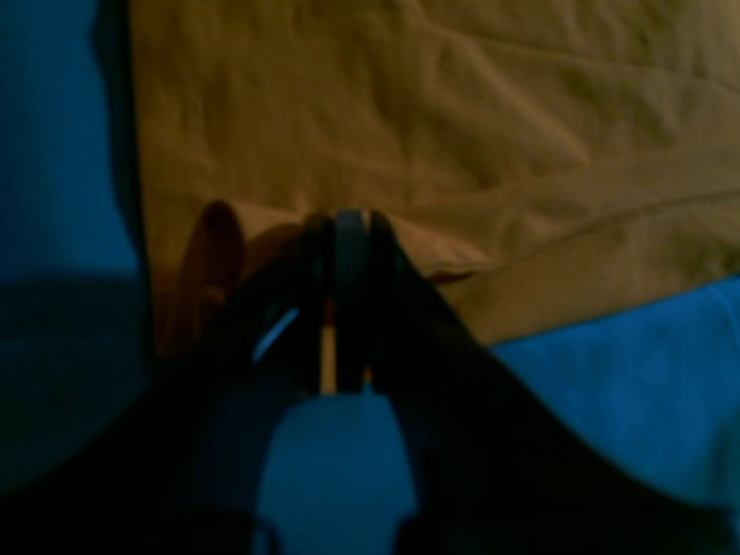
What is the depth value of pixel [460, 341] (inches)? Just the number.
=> 2.7
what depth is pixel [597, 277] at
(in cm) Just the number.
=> 19.1
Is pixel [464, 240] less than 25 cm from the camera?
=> yes
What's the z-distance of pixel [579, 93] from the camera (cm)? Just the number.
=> 19.8
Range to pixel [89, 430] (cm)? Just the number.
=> 12.0
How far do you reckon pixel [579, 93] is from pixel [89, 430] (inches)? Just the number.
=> 9.3
